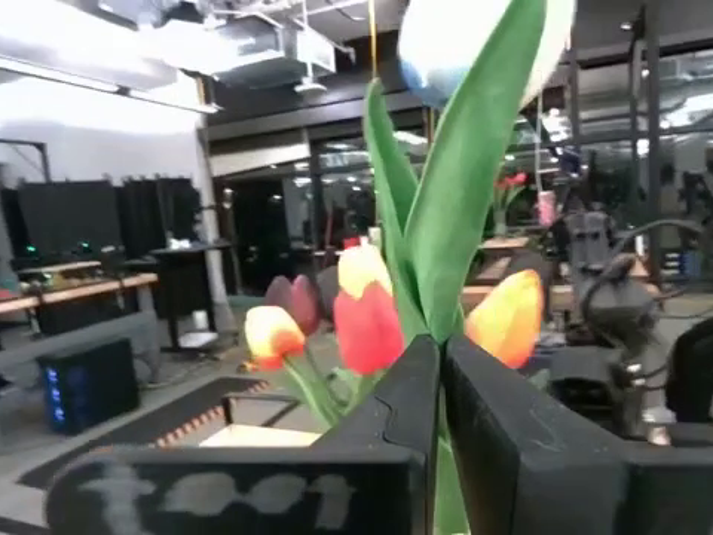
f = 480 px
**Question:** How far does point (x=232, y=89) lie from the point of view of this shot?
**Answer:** 5215 millimetres

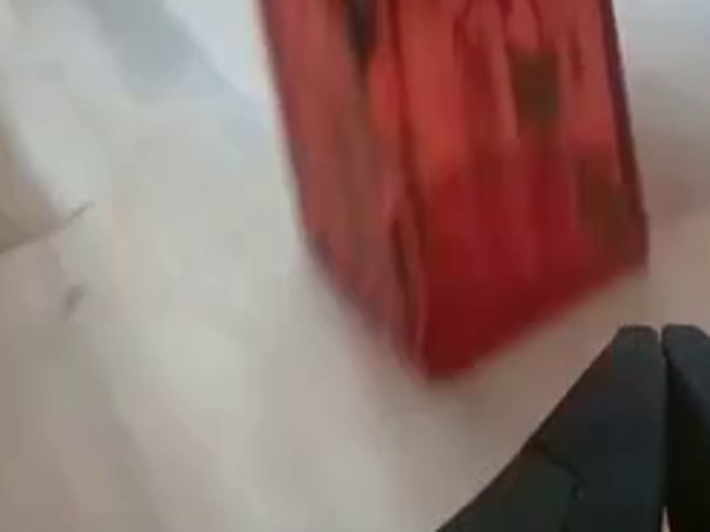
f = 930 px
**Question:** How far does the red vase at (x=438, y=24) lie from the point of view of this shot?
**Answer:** 136 millimetres

